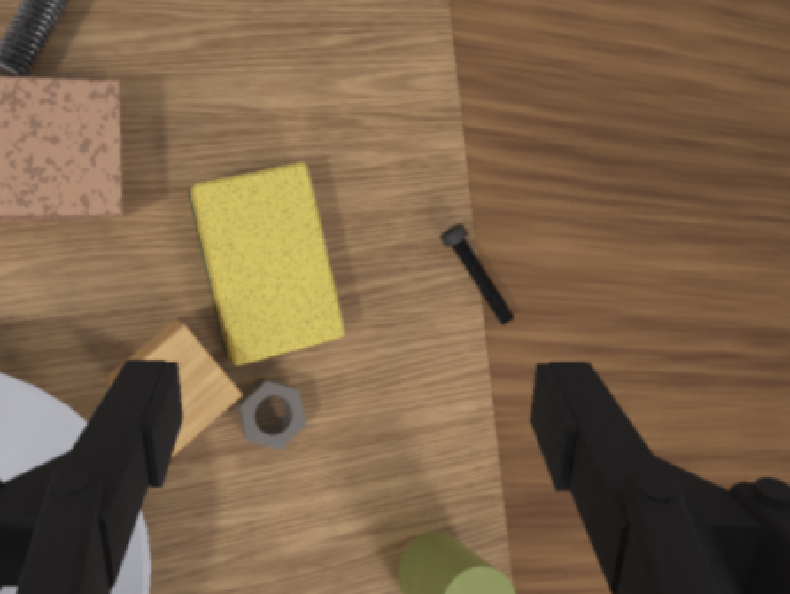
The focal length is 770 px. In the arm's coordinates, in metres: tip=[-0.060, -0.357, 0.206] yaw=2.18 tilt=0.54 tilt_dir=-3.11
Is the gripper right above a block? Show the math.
Block: pixel (195, 376)
Where the gripper would land: (180, 312)
Error right in the picture ≈ 0.003 m
Error up in the picture ≈ -0.028 m
Picture right, in the arm's axes = (cos(yaw), sin(yaw)) = (cos(2.18), sin(2.18)) = (-0.572, 0.820)
Picture up, in the arm's axes = (-sin(yaw), cos(yaw)) = (-0.820, -0.572)
Move = error right × picture right + error up × picture up = 0.003 × (-0.572, 0.820) + (-0.028) × (-0.820, -0.572) = (0.021, 0.018) m
Goal = tip + move = (-0.060, -0.357) + (0.021, 0.018) = (-0.039, -0.339) m
Length of the move = √(0.021² + 0.018²) = 0.028 m
Lined up (within 0.02 m)? 0.028 ≥ 0.02, so no
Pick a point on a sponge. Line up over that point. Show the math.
Sponge: pixel (266, 263)
Where the gripper would land: (180, 312)
Error right in the picture ≈ 0.041 m
Error up in the picture ≈ 0.026 m
Picture right, in the arm's axes = (cos(yaw), sin(yaw)) = (cos(2.18), sin(2.18)) = (-0.572, 0.820)
Picture up, in the arm's axes = (-sin(yaw), cos(yaw)) = (-0.820, -0.572)
Move = error right × picture right + error up × picture up = 0.041 × (-0.572, 0.820) + 0.026 × (-0.820, -0.572) = (-0.045, 0.019) m
Goal = tip + move = (-0.060, -0.357) + (-0.045, 0.019) = (-0.105, -0.338) m
Length of the move = √((-0.045)² + 0.019²) = 0.049 m
Lined up before moving (within 0.02 m)? 0.049 ≥ 0.02, so no
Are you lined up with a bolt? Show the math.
Bolt: pixel (477, 272)
Where the gripper would land: (180, 312)
Error right in the picture ≈ 0.169 m
Error up in the picture ≈ 0.022 m
Picture right, in the arm's axes = (cos(yaw), sin(yaw)) = (cos(2.18), sin(2.18)) = (-0.572, 0.820)
Picture up, in the arm's axes = (-sin(yaw), cos(yaw)) = (-0.820, -0.572)
Move = error right × picture right + error up × picture up = 0.169 × (-0.572, 0.820) + 0.022 × (-0.820, -0.572) = (-0.115, 0.126) m
Goal = tip + move = (-0.060, -0.357) + (-0.115, 0.126) = (-0.175, -0.231) m
Length of the move = √((-0.115)² + 0.126²) = 0.171 m
Lined up (within 0.02 m)? 0.171 ≥ 0.02, so no
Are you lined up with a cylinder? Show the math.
Cylinder: pixel (457, 593)
Where the gripper would land: (180, 312)
Error right in the picture ≈ 0.133 m
Error up in the picture ≈ -0.139 m
Picture right, in the arm's axes = (cos(yaw), sin(yaw)) = (cos(2.18), sin(2.18)) = (-0.572, 0.820)
Picture up, in the arm's axes = (-sin(yaw), cos(yaw)) = (-0.820, -0.572)
Move = error right × picture right + error up × picture up = 0.133 × (-0.572, 0.820) + (-0.139) × (-0.820, -0.572) = (0.038, 0.189) m
Goal = tip + move = (-0.060, -0.357) + (0.038, 0.189) = (-0.022, -0.168) m
Length of the move = √(0.038² + 0.189²) = 0.193 m
Lined up (within 0.02 m)? 0.193 ≥ 0.02, so no
